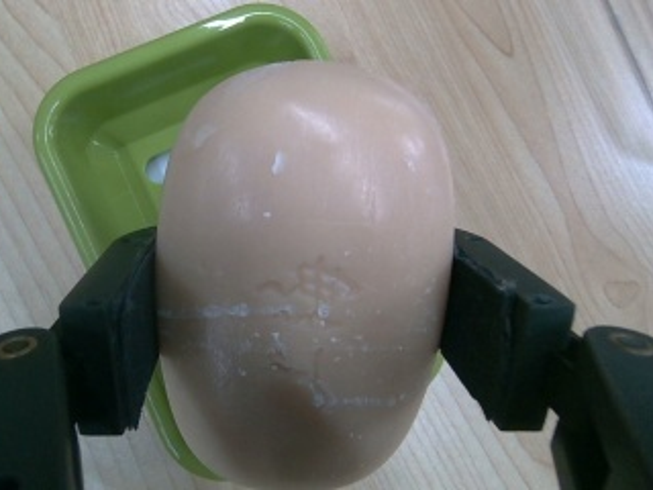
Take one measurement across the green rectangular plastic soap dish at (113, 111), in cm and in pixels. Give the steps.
True size ≈ 9.1 cm
Opposite edges: (51, 187), (311, 25)
Size in the image = sqrt((311 - 51)^2 + (187 - 25)^2) = 306 px
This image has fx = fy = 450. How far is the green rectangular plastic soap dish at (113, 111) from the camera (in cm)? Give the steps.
Depth = focal length * true size / size in the image = 450 * 9.1 / 306 = 13.4 cm
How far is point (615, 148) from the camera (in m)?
0.178
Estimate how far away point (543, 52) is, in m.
0.179
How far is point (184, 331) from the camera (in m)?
0.075
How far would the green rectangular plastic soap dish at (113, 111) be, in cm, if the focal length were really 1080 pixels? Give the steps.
Depth = focal length * true size / size in the image = 1080 * 9.1 / 306 = 32.1 cm
